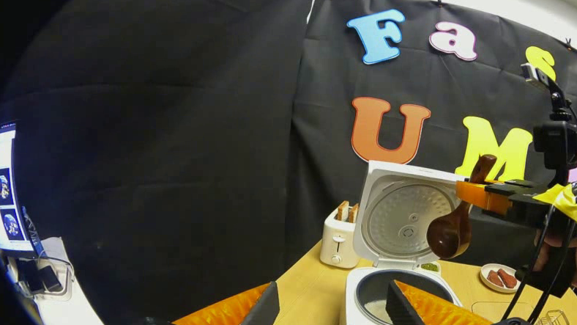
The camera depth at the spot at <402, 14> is 76.6 cm.
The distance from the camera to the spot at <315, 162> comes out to 95.9 cm.
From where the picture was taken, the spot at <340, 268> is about 63.6 cm away.
